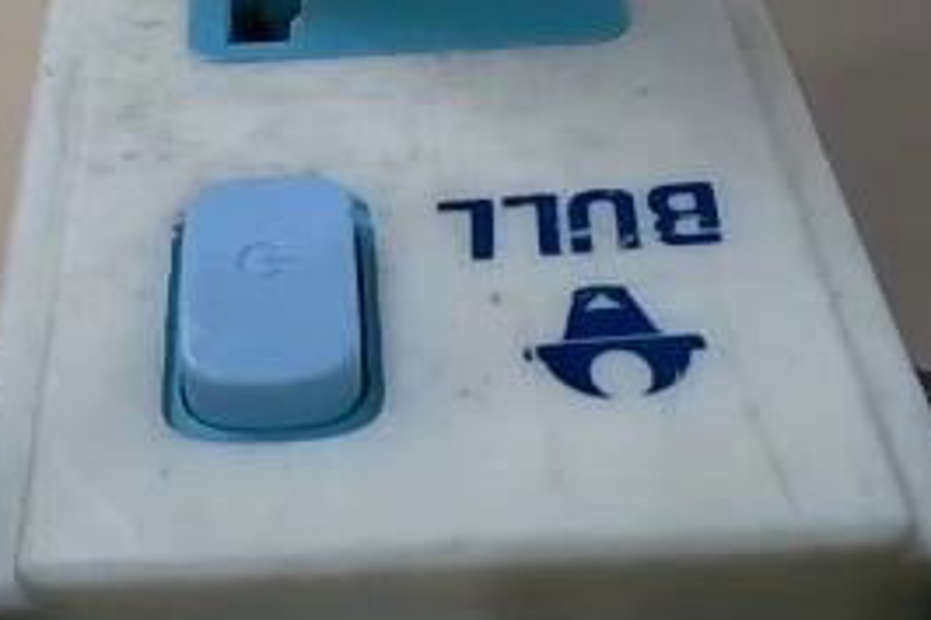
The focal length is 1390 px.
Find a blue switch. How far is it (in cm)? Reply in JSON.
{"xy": [264, 352], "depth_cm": 7.7}
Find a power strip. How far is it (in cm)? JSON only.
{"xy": [453, 429], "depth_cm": 7.7}
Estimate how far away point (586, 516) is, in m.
0.07
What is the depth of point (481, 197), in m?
0.09
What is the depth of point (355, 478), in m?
0.07
